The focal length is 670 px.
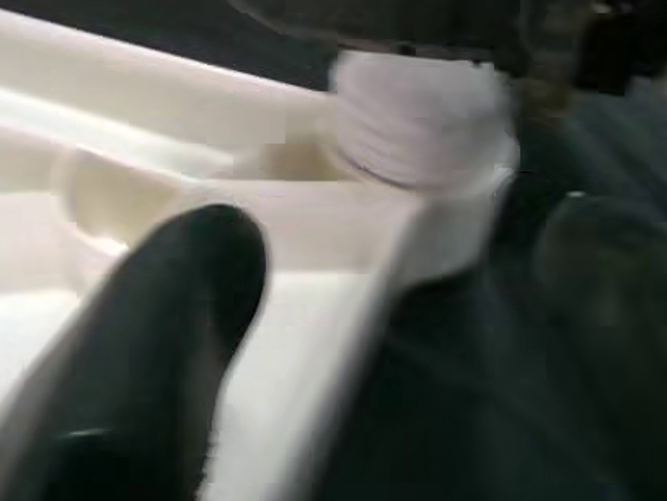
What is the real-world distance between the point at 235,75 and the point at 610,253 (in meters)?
0.141

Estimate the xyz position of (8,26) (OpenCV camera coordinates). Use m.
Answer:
(-0.105, -0.072, 0.208)

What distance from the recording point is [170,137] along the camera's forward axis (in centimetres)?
20.7

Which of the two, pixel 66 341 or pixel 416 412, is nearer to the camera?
pixel 66 341

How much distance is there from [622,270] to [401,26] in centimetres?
6.3

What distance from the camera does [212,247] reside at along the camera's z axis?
0.269ft

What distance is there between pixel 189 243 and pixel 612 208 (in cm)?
5.7

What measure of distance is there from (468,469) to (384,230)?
5.9 cm

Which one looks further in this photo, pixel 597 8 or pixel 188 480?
pixel 597 8

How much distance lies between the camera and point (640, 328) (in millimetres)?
73

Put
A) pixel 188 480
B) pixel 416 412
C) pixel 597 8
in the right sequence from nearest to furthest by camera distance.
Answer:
1. pixel 188 480
2. pixel 597 8
3. pixel 416 412

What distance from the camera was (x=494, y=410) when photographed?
169 mm

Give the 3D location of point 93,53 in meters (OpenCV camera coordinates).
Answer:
(-0.076, -0.062, 0.204)

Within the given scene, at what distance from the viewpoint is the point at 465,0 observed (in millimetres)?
111

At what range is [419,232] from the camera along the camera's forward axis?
0.172 m

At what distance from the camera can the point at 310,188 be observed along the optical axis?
17.5 cm

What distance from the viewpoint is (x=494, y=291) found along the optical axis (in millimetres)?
200

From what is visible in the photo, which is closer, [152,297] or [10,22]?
[152,297]

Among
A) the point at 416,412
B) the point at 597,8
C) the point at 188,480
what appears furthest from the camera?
the point at 416,412

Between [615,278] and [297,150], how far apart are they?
4.83 inches

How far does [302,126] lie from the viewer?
0.627ft

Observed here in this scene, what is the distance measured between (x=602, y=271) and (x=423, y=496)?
0.085 metres

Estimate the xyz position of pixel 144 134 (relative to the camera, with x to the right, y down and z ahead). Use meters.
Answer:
(-0.060, -0.037, 0.208)
